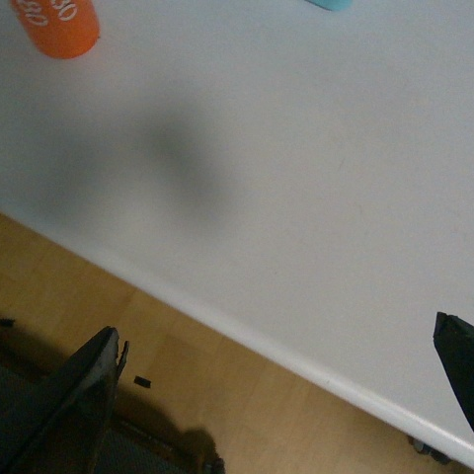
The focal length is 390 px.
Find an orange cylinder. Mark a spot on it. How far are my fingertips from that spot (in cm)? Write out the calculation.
Where the fingertips would meet: pixel (260, 330), depth ≈ 10.0 cm
Orange cylinder: pixel (63, 27), depth ≈ 22.9 cm
Forward = object depth - fingertip depth = 22.9 - 10.0 = 12.9 cm
Right of the fingertips ≈ -10.6 cm
Down from the fingertips ≈ -14.9 cm
Straight-line distance = √(forward² + right² + down²) = √(12.9² + (-10.6)² + (-14.9)²) = 22.4 cm
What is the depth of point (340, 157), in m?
0.252
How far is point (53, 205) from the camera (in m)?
0.232
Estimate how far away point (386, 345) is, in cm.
22.5
